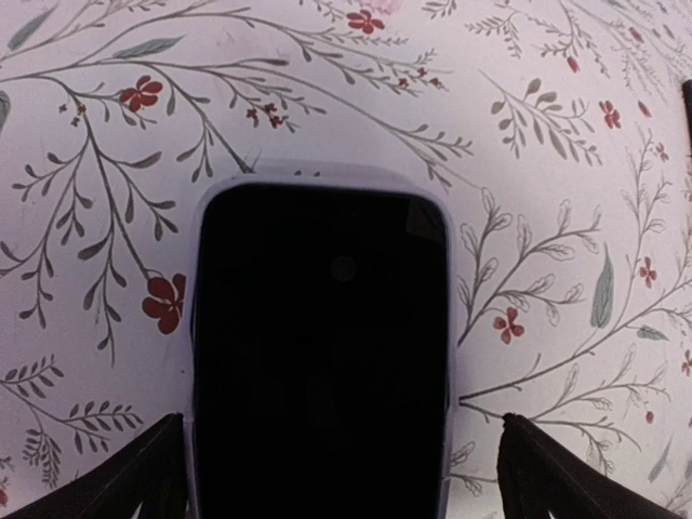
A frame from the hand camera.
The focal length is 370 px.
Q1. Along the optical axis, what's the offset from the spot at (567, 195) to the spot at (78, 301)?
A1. -3.1 cm

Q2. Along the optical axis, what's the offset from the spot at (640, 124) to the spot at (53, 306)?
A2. -5.1 cm

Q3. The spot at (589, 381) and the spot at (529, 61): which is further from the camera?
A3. the spot at (529, 61)

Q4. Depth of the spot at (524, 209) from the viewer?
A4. 12.4 cm

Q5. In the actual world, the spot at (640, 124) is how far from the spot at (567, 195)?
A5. 8.6 cm

